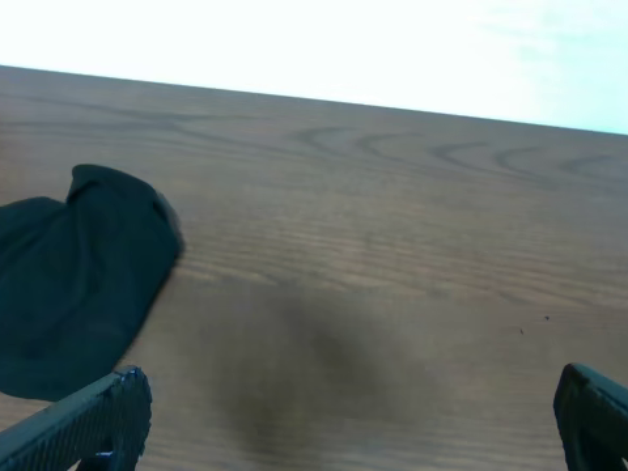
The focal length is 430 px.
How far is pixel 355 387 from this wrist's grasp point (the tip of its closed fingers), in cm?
30.7

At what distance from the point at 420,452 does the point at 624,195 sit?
48.2cm

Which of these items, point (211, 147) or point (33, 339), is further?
point (211, 147)

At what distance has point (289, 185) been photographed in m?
0.545

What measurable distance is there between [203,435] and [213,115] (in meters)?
0.441

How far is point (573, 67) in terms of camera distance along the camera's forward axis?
597mm

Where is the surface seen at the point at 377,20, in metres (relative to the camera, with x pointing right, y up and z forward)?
(0.088, 0.297, 0.579)

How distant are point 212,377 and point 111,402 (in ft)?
1.041

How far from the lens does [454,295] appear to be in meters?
0.451

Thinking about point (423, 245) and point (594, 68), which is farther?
point (594, 68)

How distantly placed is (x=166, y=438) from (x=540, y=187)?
54.1cm

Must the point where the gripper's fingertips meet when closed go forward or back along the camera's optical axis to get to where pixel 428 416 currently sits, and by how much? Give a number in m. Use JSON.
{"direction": "forward", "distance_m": 0.272}

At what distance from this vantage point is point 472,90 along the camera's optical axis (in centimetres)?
64.1

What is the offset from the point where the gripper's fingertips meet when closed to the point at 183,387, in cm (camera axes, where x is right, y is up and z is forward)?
(-11.8, -9.8, 28.0)

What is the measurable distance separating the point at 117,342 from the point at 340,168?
1.110 feet

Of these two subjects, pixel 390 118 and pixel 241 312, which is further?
pixel 390 118

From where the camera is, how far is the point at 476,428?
1.187ft

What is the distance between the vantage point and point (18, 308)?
1.202ft

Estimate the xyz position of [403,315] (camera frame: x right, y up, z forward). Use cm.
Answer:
(9.2, -8.3, 43.1)

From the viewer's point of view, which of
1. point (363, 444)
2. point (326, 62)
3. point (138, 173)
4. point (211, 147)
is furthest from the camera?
point (326, 62)

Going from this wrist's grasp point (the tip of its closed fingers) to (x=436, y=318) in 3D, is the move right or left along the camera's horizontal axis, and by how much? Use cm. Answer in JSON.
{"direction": "right", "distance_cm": 12.1}

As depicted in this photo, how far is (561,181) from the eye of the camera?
1.913ft

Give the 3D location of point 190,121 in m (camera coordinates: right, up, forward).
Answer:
(-0.175, 0.163, 0.619)

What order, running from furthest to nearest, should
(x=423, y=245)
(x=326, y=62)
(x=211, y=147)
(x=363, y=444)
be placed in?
(x=326, y=62)
(x=211, y=147)
(x=423, y=245)
(x=363, y=444)

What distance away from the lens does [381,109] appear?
66.8cm

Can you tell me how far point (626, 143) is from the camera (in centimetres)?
65.5

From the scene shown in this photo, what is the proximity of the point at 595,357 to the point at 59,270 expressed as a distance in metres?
0.520
